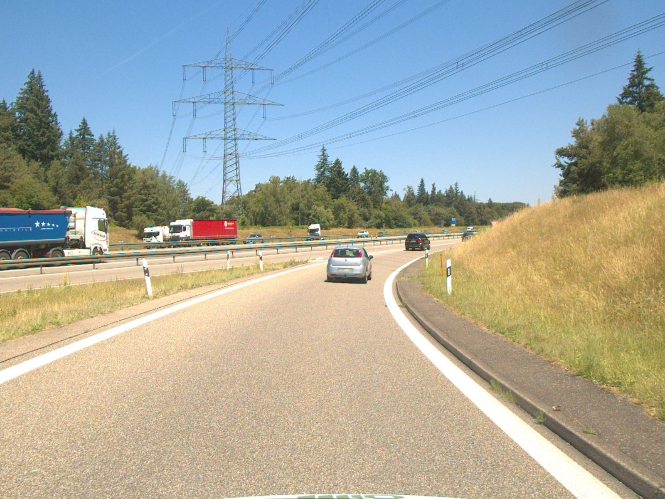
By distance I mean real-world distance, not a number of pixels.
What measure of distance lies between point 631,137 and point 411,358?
69.5 metres

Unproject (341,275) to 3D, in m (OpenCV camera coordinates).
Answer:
(0.37, 1.00, 26.49)

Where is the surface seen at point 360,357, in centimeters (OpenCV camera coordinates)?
(41, 151, 989)

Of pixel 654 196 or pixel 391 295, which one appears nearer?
pixel 654 196

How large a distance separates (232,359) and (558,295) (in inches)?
318

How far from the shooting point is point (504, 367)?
864cm

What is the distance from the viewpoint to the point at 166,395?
7002mm

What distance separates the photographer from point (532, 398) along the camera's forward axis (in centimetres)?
689

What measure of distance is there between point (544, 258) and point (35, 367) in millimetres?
16261

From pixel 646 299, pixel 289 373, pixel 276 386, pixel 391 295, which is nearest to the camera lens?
pixel 276 386

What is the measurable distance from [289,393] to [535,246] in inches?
723

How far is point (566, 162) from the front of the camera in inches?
3152

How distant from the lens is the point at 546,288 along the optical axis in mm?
16611

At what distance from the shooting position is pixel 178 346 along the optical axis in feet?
33.7

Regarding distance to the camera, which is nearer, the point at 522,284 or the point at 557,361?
the point at 557,361

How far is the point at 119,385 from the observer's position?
24.2ft

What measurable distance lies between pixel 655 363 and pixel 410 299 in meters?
12.1

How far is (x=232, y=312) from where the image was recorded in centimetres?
1583

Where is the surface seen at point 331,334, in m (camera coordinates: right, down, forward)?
(-0.03, 1.50, 12.46)

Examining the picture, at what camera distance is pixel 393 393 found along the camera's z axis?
753 cm

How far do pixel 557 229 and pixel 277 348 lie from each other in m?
17.5

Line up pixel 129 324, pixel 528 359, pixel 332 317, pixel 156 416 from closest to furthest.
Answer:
pixel 156 416
pixel 528 359
pixel 129 324
pixel 332 317

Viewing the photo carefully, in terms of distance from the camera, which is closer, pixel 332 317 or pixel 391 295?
pixel 332 317
